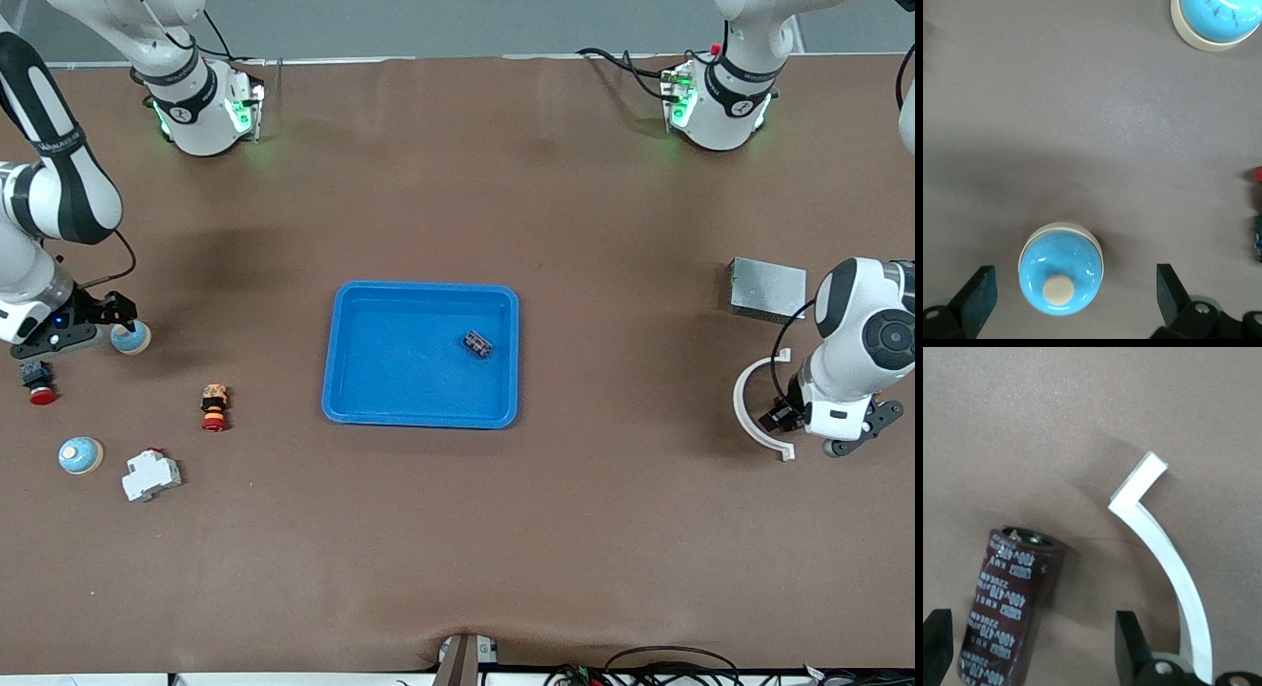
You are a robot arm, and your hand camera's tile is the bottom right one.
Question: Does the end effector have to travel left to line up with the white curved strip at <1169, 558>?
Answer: no

